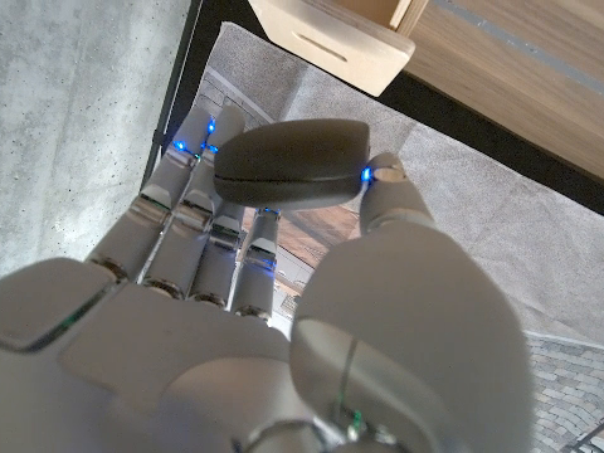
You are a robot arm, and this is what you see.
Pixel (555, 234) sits 62.6 cm from the camera.
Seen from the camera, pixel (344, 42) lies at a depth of 24.8 cm.
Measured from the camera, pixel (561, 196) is 60.9 cm away.
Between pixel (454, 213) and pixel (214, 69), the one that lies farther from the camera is pixel (454, 213).
